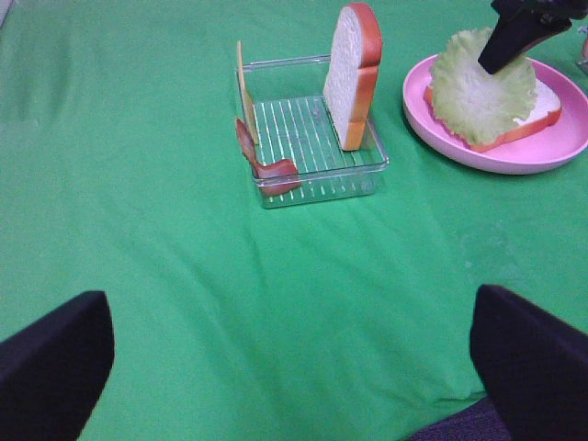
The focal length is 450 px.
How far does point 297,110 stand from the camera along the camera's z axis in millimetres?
565

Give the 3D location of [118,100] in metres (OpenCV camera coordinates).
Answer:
(-0.221, -0.127, 0.580)

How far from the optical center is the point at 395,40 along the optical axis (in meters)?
0.666

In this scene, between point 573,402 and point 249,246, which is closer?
point 573,402

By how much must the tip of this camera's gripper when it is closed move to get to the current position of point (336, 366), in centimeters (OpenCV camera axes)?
(3.5, 10.0, 24.1)

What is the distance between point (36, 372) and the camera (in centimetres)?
8.6

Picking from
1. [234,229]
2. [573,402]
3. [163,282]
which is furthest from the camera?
[234,229]

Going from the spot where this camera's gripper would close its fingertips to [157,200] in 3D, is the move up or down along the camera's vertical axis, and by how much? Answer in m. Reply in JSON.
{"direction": "up", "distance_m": 0.031}

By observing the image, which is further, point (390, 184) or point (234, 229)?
point (390, 184)

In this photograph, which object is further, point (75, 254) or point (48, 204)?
point (48, 204)

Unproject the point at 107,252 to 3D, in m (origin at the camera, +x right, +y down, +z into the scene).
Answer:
(-0.175, 0.049, 0.433)

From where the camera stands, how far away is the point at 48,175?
497mm

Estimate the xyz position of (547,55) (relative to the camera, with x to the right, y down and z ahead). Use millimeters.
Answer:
(354, -202, 637)

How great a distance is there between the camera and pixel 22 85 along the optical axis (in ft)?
1.968

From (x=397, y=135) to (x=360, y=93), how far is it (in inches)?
4.05

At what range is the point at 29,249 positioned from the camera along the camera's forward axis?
17.16 inches

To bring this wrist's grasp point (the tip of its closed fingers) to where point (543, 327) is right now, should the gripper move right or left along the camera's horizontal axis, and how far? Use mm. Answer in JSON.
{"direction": "right", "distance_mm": 52}

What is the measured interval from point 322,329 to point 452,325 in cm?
10.9

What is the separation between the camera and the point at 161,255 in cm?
43.0

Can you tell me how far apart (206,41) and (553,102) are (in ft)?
1.523

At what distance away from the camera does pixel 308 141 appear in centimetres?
52.9

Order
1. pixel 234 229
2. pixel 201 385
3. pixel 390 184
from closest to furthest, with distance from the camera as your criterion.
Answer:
pixel 201 385
pixel 234 229
pixel 390 184

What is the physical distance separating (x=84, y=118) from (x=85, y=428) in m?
0.364

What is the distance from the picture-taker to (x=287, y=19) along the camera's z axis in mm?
706

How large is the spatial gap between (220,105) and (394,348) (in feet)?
1.180

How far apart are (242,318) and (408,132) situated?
0.296 meters

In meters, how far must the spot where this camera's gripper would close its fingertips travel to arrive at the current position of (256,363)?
0.264
